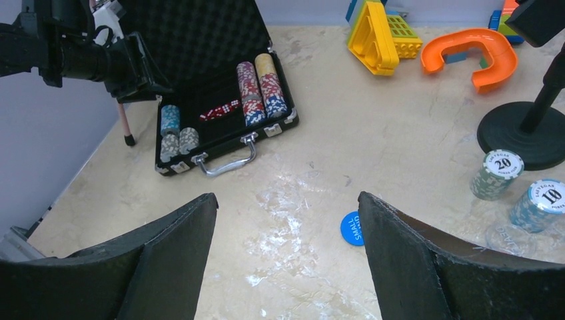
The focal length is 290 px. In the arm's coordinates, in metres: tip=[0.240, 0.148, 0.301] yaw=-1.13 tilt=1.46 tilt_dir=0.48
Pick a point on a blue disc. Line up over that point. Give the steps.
Blue disc: pixel (352, 233)
Going straight down, the gripper lands at: (358, 311)
Offset right in the image ≈ 0.005 m (measured parallel to the ground, though from here the point appears left of the landing spot)
Offset up in the image ≈ 0.098 m
Image right, in the arm's axes = (cos(yaw), sin(yaw)) = (cos(-1.13), sin(-1.13)) = (0.427, -0.904)
Image up, in the arm's axes = (-sin(yaw), cos(yaw)) = (0.904, 0.427)
Move = offset right * image right + offset up * image up = 0.005 * (0.427, -0.904) + 0.098 * (0.904, 0.427) = (0.091, 0.037) m
Target = tip + move = (0.240, 0.148) + (0.091, 0.037) = (0.331, 0.185) m
Length of the move = sqrt(0.091^2 + 0.037^2) = 0.098 m
Lined up already (within 0.02 m)? 0.098 >= 0.02, so no
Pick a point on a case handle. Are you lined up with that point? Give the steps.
Case handle: pixel (248, 139)
Going straight down, the gripper lands at: (358, 311)
Offset right in the image ≈ -0.153 m
Offset up in the image ≈ 0.281 m
Image right, in the arm's axes = (cos(yaw), sin(yaw)) = (cos(-1.13), sin(-1.13)) = (0.427, -0.904)
Image up, in the arm's axes = (-sin(yaw), cos(yaw)) = (0.904, 0.427)
Move = offset right * image right + offset up * image up = -0.153 * (0.427, -0.904) + 0.281 * (0.904, 0.427) = (0.189, 0.258) m
Target = tip + move = (0.240, 0.148) + (0.189, 0.258) = (0.429, 0.406) m
Length of the move = sqrt(0.189^2 + 0.258^2) = 0.320 m
Lined up (within 0.02 m)? 0.320 >= 0.02, so no
